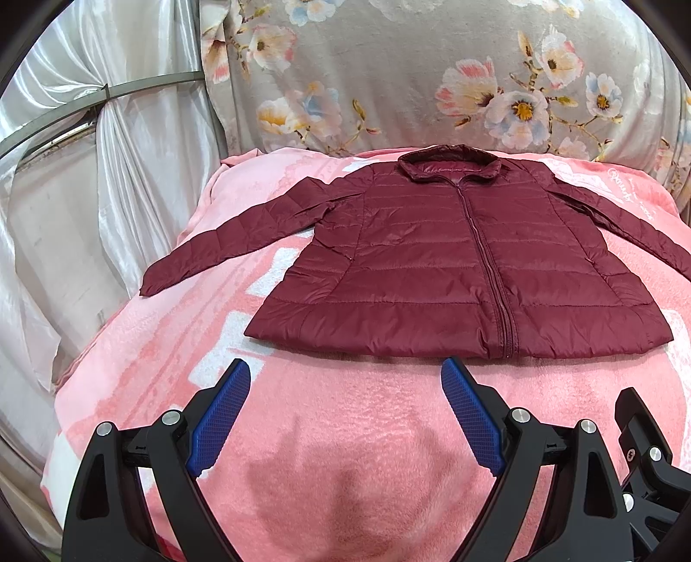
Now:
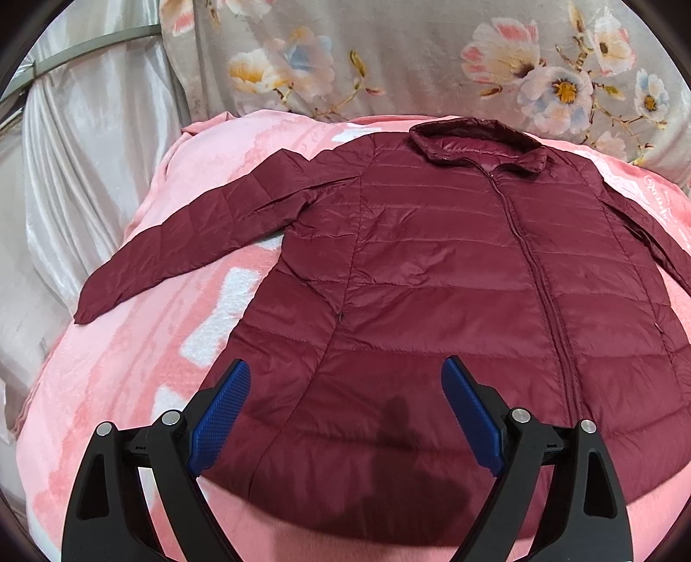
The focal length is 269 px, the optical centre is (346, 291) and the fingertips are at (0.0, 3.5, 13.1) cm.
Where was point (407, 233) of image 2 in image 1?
[393, 221]
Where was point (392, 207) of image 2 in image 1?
[384, 209]
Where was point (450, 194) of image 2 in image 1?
[425, 199]
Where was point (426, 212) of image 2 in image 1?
[406, 209]
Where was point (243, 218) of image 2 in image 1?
[284, 221]
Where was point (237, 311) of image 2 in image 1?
[286, 268]
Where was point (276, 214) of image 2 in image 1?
[308, 216]
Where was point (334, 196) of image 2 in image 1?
[346, 205]
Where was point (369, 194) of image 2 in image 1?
[369, 203]
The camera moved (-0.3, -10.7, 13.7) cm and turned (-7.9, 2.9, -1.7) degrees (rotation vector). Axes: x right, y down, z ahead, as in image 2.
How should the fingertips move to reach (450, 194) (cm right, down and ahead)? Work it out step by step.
In image 1: (425, 199)
Lens distortion: significant, but it mostly cancels in the depth
With the camera's turn undone = (425, 199) rotated by (7.9, -2.9, 1.7) degrees = (418, 159)
Parallax in y = 159 − 194 = -35 px
Pixels from centre = 159 − 291 = -132 px
Depth = (focal length × move down − pixels from centre × move ahead) / parallax = (269 × (-10.7) − (-132) × 13.7) / (-35) = (-2878.3 − (-1808.4)) / (-35) = -1069.9 / (-35) = 30.6 cm
Right of the camera ≈ 13.1 cm
Down from the camera ≈ -12.2 cm
Offset = (right, down, depth) − fingertips = (13.1, -12.2, 30.6) − (0.0, 3.5, 13.1) = (13.1, -15.7, 17.5) cm
If I closed now, would that point be between the fingertips? no
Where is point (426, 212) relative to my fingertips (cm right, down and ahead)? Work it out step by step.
In image 1: (406, 209)
Lens distortion: small
With the camera's turn undone = (406, 209) rotated by (7.9, -2.9, 1.7) degrees = (398, 169)
Parallax in y = 169 − 212 = -43 px
Pixels from centre = 169 − 291 = -122 px
Depth = (focal length × move down − pixels from centre × move ahead) / parallax = (269 × (-10.7) − (-122) × 13.7) / (-43) = (-2878.3 − (-1671.4)) / (-43) = -1206.9 / (-43) = 28.1 cm
Right of the camera ≈ 8.8 cm
Down from the camera ≈ -8.8 cm
Offset = (right, down, depth) − fingertips = (8.8, -8.8, 28.1) − (0.0, 3.5, 13.1) = (8.8, -12.3, 15.0) cm
If I closed now, would that point be between the fingertips? no
